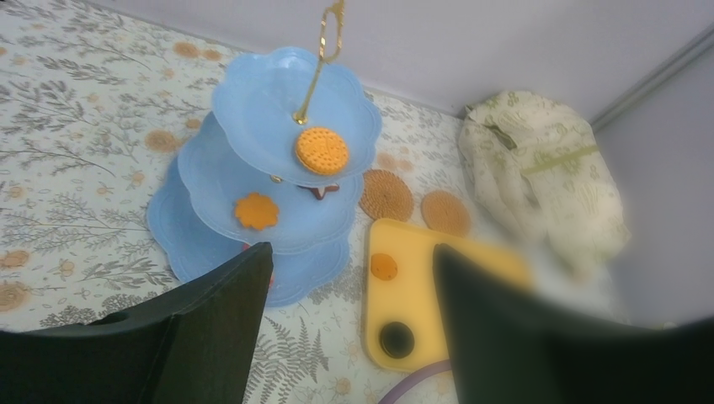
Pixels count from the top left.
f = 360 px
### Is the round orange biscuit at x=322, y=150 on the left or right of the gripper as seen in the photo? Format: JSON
{"value": "left"}

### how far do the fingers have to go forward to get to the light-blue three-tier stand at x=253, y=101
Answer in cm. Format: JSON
{"value_cm": 20.2}

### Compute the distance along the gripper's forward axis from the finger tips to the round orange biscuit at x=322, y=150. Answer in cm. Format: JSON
{"value_cm": 15.9}

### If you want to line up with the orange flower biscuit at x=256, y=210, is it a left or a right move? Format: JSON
{"value": "left"}

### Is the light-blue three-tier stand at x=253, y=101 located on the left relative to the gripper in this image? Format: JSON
{"value": true}

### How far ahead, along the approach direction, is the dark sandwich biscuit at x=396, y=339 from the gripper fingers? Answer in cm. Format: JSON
{"value_cm": 8.6}

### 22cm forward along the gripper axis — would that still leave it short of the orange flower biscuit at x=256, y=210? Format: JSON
{"value": false}

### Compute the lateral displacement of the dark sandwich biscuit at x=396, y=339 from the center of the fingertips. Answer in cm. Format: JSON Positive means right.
{"right_cm": 5.1}

